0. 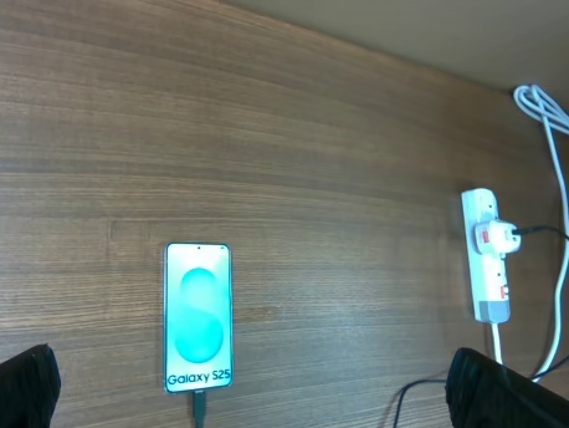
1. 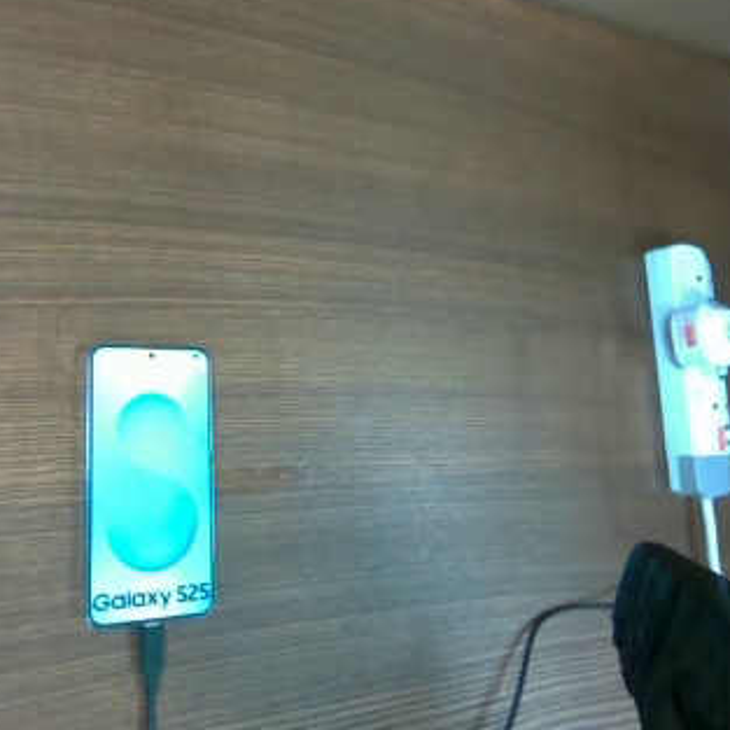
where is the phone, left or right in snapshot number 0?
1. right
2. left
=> 2. left
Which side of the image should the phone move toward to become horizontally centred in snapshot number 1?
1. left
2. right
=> 2. right
